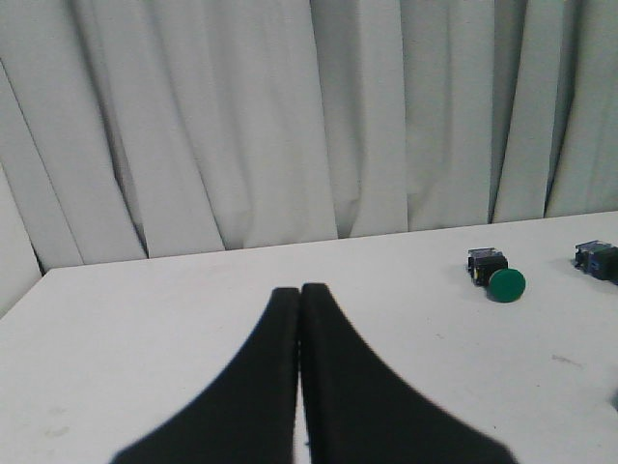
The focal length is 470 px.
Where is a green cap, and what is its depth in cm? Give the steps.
Position in the image: (507, 282)
Opposite edges: (489, 285), (524, 285)
Size in pixels = 524 − 489 = 35 px
Physical size ≈ 3.6 cm
Depth = focal length × physical size ÷ size in pixels = 470 × 3.6 ÷ 35 = 48.3 cm
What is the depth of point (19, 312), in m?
0.597
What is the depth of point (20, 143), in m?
0.616
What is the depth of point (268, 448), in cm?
6.0
